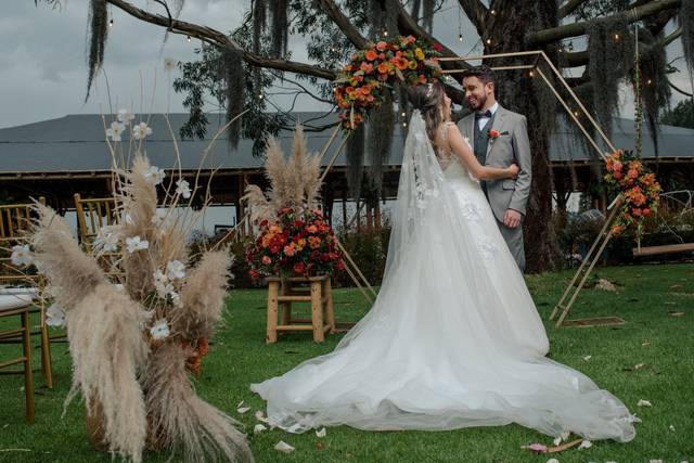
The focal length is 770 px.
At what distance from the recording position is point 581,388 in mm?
3658

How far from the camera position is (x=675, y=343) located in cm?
514

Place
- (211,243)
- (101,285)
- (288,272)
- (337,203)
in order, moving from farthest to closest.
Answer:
(337,203)
(211,243)
(288,272)
(101,285)

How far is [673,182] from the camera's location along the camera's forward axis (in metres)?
17.7

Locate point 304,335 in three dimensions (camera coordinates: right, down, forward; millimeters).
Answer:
(-364, 885, 6523)

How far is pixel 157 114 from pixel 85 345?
20.5 m

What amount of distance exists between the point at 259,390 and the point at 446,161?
6.16 feet

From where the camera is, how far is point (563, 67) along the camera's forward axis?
983 cm

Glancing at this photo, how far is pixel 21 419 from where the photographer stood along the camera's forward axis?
390 centimetres

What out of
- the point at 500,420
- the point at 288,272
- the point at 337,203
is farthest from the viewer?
the point at 337,203

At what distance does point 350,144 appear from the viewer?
440 inches

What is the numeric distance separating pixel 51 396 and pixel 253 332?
2.61 m

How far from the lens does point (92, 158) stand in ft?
59.6

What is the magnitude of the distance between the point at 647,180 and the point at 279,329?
3116mm

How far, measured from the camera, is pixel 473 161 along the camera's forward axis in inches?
187

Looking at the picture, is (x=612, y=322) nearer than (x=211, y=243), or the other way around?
(x=612, y=322)

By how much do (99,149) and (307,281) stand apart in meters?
14.5

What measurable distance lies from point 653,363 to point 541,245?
5855 mm

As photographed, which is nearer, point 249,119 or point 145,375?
point 145,375

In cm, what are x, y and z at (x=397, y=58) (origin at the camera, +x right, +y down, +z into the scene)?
(40, -138, 611)

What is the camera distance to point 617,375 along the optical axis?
13.9 ft

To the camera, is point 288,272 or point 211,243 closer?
point 288,272

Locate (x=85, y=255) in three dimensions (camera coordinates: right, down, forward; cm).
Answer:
(-89, 8, 260)
